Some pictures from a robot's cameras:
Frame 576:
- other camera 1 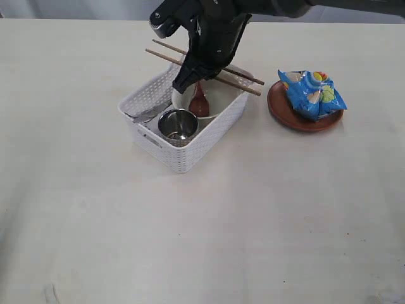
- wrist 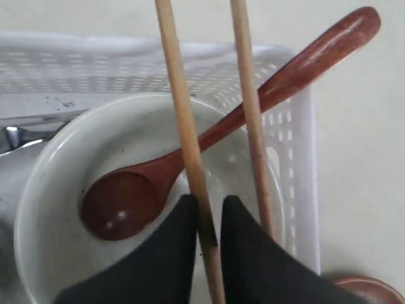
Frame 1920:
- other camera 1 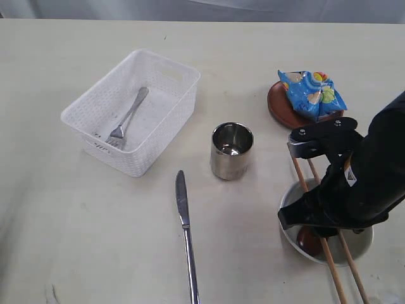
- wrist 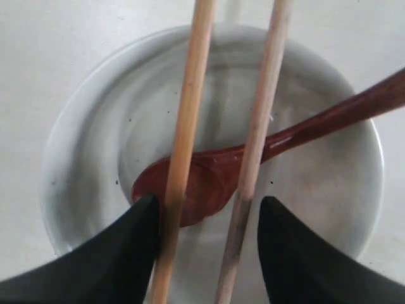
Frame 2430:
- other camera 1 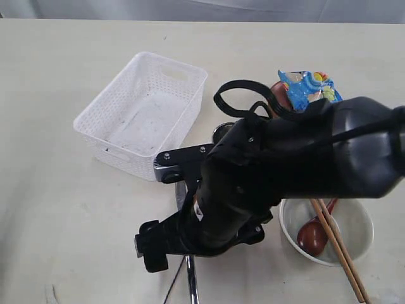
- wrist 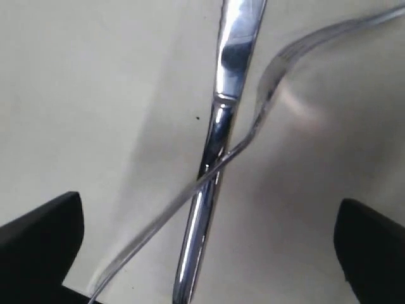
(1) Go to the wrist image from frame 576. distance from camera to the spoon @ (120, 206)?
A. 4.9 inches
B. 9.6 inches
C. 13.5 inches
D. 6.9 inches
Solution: D. 6.9 inches
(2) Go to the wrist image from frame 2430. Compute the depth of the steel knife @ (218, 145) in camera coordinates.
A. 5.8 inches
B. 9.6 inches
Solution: A. 5.8 inches
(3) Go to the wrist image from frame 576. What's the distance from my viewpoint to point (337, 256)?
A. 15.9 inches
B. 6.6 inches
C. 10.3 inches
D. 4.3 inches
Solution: C. 10.3 inches
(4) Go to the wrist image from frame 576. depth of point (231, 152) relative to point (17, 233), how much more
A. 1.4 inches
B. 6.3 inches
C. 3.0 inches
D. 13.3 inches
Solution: A. 1.4 inches
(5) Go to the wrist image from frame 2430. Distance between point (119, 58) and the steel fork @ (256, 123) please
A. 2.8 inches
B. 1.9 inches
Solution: A. 2.8 inches
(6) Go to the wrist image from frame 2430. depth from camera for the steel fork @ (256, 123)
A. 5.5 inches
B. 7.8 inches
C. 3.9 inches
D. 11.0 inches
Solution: A. 5.5 inches
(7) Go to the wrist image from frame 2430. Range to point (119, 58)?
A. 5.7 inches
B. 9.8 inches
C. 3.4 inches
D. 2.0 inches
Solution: A. 5.7 inches
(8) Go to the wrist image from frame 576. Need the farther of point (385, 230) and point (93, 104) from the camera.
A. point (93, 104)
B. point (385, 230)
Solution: B. point (385, 230)
